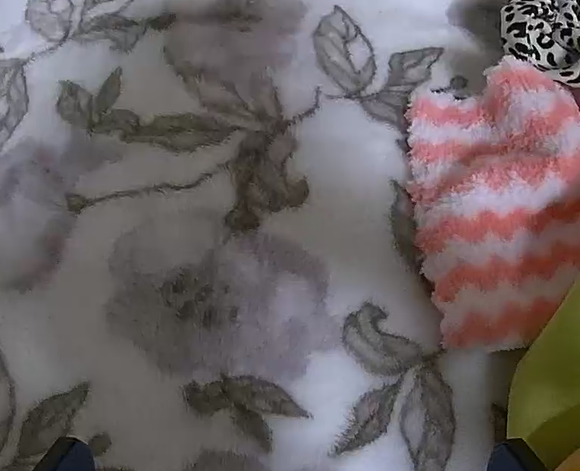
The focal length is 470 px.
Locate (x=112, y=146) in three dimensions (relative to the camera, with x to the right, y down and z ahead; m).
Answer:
(-0.067, -0.035, 0.167)

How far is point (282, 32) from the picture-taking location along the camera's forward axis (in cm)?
18.8

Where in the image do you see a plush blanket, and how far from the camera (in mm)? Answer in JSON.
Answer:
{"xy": [169, 259], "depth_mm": 153}

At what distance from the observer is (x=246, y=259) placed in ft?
0.505

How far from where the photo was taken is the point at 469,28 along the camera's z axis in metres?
0.196

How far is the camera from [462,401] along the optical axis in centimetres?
14.1

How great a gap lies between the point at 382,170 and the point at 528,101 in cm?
6.0

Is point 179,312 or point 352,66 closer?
point 179,312

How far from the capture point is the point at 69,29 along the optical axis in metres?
0.189

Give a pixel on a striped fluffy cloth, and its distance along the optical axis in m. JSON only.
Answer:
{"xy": [502, 212], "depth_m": 0.146}

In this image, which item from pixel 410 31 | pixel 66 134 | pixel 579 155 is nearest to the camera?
pixel 579 155

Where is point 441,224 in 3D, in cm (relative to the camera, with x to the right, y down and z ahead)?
(4.9, -0.4, 14.7)

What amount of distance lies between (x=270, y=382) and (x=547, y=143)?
0.402 feet

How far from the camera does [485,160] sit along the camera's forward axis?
0.153 meters

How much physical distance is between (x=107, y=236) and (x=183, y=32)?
96 mm

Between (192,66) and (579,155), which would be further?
(192,66)

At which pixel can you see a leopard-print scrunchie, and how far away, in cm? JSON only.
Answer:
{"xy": [576, 38], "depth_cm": 15.3}

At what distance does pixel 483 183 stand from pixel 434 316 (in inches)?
1.88

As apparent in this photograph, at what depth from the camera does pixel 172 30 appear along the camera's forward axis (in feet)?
0.614

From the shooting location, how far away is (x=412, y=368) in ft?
0.471
